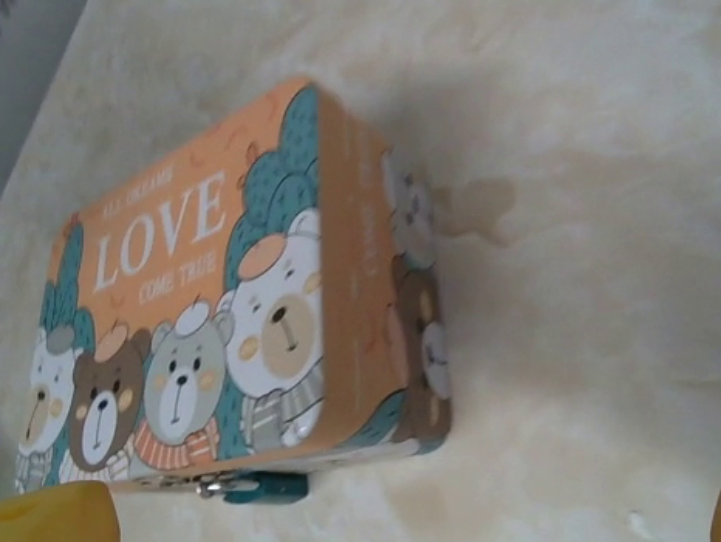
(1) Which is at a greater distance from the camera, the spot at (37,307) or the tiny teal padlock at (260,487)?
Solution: the spot at (37,307)
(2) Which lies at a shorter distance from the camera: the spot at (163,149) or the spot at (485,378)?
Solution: the spot at (485,378)
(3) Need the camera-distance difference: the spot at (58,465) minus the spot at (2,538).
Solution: about 16.9 centimetres
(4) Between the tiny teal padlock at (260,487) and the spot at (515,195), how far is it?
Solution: about 15.0 centimetres
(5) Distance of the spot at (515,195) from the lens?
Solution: about 23.0 centimetres
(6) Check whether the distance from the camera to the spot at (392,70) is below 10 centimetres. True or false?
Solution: false
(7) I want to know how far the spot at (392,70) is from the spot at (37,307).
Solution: about 33.7 centimetres
